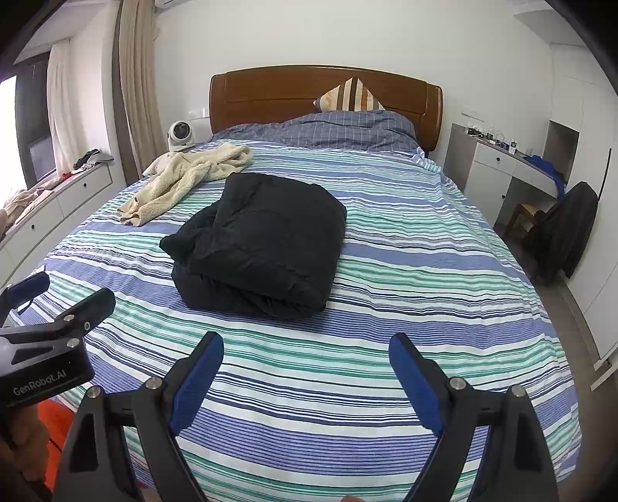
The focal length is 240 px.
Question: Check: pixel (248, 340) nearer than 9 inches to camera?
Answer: No.

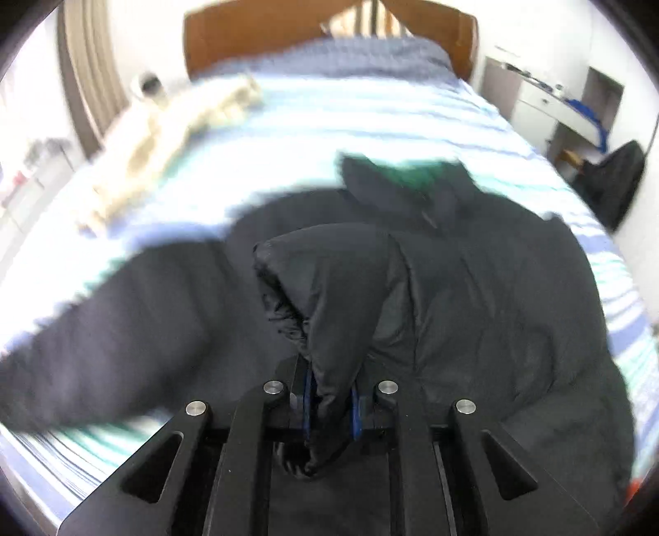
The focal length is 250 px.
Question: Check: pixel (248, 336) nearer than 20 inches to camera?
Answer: Yes.

